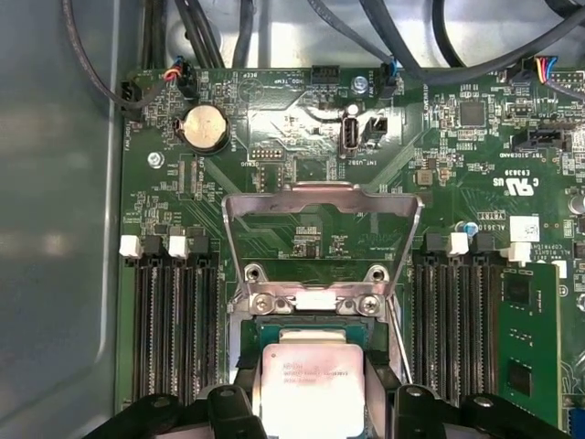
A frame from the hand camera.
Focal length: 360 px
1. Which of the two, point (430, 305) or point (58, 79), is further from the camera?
point (430, 305)
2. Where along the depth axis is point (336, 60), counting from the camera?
~18.3 cm
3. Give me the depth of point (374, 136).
~16.3 cm
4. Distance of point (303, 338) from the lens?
~15.6 cm
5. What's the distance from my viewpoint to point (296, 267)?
~16.3 cm
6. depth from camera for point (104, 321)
~15.8 cm
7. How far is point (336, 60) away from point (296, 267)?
~10.6 cm
